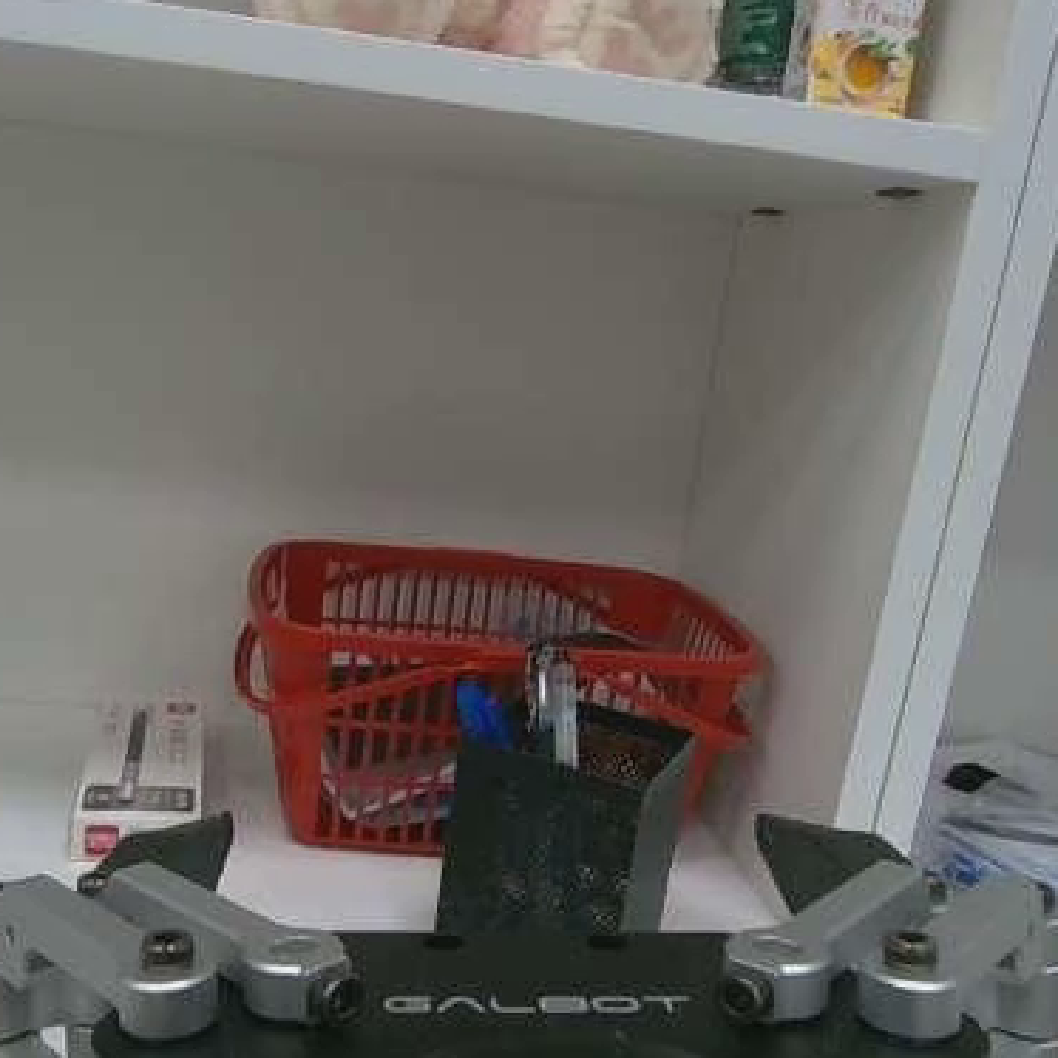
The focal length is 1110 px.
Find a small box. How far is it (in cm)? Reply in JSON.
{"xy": [146, 770], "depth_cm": 54.1}
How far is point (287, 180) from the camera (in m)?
0.60
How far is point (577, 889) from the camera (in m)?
0.39
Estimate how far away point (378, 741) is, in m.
0.51
